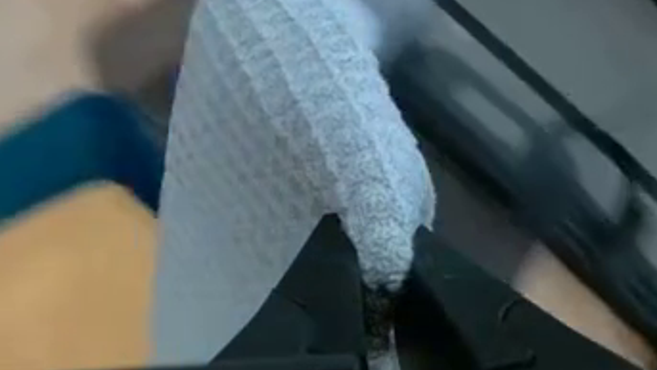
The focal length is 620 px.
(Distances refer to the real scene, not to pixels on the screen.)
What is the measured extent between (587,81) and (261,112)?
1.948 meters

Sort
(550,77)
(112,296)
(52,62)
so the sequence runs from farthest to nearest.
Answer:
(550,77) > (52,62) > (112,296)

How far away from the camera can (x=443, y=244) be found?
94mm

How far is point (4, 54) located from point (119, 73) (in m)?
0.101

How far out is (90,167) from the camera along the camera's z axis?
368 millimetres

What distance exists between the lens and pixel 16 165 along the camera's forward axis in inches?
13.02

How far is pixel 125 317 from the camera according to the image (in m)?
0.297

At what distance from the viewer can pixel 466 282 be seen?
80 mm

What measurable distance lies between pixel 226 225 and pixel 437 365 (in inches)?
2.44

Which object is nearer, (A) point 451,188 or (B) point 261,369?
(B) point 261,369

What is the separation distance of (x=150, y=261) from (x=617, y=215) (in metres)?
0.316

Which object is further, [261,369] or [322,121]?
[322,121]

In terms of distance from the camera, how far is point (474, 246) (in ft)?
1.476

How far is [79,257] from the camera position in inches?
11.87

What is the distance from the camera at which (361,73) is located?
0.111 metres

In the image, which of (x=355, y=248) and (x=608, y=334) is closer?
(x=355, y=248)

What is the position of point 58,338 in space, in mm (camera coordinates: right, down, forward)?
(-121, 68, 282)

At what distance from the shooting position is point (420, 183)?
106 mm

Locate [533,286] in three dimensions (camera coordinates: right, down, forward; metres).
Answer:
(0.142, 0.070, 0.438)

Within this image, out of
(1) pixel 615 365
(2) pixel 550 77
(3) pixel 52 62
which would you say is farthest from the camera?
(2) pixel 550 77

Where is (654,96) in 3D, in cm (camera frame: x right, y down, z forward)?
(102.4, -27.8, 193.2)

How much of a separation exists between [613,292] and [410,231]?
399mm
